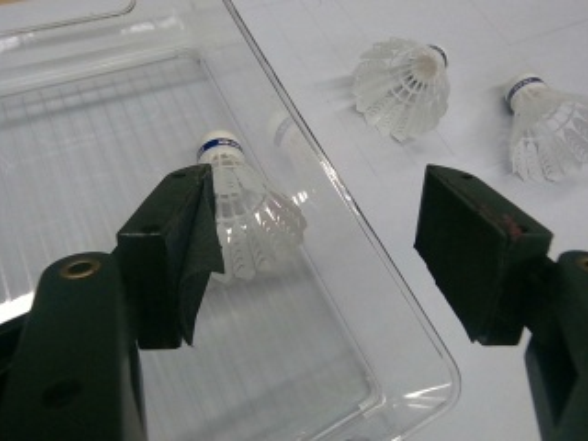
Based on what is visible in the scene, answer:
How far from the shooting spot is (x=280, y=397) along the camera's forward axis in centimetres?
19.0

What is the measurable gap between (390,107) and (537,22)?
0.19m

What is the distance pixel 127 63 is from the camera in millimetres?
264

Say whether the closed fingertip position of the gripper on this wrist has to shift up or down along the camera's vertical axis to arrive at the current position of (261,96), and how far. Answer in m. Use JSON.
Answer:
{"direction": "up", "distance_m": 0.079}

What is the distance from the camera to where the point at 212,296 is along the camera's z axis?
0.20 m

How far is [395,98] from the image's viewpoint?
0.28 m

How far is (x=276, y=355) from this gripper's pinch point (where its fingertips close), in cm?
11.6

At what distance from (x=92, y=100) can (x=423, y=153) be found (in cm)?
21.5

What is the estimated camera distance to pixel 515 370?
21.3cm

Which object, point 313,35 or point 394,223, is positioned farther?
point 313,35

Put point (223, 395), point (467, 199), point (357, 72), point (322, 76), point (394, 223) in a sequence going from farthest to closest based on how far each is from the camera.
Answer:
1. point (322, 76)
2. point (357, 72)
3. point (394, 223)
4. point (223, 395)
5. point (467, 199)

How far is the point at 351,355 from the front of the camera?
0.667 ft

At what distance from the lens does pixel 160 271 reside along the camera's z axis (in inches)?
3.09

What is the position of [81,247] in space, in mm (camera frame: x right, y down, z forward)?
(-110, 14, 207)

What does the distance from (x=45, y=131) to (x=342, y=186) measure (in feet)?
0.58

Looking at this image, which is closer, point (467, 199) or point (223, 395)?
point (467, 199)

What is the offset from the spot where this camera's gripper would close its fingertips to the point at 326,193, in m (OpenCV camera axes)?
(0.014, -0.012, 0.135)

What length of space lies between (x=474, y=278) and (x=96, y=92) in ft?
0.81

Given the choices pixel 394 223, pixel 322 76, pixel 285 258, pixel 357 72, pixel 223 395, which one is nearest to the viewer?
pixel 223 395

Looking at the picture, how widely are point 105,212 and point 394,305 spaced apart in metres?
0.17

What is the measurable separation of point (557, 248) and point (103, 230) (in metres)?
0.27

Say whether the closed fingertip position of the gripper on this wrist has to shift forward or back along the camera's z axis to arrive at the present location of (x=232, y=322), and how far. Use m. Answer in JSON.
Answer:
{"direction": "forward", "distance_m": 0.094}

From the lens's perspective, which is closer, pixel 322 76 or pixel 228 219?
pixel 228 219

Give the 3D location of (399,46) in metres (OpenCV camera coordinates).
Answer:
(0.067, -0.111, 0.253)

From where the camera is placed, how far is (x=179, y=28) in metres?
0.28

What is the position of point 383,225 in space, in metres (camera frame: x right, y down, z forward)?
(0.054, 0.003, 0.240)

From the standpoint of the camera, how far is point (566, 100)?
24.3 cm
